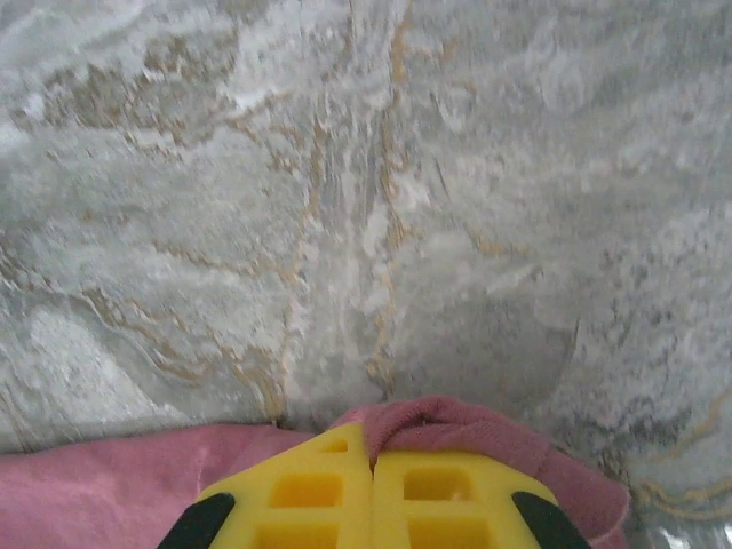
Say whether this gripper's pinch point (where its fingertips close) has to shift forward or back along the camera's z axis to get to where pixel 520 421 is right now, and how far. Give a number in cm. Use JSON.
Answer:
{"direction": "forward", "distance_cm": 3.7}

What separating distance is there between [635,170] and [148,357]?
0.197m

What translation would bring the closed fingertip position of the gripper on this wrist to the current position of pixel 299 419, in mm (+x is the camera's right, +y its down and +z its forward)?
(-26, 18, 71)

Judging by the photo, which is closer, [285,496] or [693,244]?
[285,496]

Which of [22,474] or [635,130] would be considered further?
[22,474]

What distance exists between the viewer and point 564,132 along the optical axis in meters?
0.119

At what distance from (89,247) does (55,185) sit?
0.038 m

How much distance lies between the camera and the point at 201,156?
0.570 ft

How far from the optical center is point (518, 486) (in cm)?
6.5

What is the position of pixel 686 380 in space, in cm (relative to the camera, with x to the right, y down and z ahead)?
(8.1, 2.7, 11.2)

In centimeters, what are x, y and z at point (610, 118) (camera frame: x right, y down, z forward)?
(6.2, -4.0, 11.4)

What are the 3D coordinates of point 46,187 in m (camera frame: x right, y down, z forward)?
(-0.159, -0.044, 0.219)

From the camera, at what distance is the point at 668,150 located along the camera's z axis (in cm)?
10.9

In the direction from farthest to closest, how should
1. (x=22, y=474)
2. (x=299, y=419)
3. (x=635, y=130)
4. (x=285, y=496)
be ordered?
(x=22, y=474), (x=299, y=419), (x=635, y=130), (x=285, y=496)

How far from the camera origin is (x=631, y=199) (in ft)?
0.371

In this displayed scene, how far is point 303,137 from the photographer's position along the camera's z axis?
153 millimetres

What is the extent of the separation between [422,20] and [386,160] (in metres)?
0.042

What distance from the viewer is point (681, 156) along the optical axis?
0.354 ft

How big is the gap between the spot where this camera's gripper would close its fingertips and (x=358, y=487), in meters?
0.028

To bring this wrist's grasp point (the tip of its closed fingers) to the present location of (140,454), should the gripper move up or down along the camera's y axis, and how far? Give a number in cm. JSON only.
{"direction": "down", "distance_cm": 4.5}

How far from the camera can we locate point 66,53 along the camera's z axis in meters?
0.203

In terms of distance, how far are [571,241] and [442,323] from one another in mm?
44

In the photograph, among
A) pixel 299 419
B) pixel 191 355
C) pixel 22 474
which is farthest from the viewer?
pixel 22 474

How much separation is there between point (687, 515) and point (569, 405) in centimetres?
3.8

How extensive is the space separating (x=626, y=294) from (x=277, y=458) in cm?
9.6

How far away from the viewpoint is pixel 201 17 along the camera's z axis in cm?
16.8

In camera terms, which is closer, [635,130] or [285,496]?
[285,496]
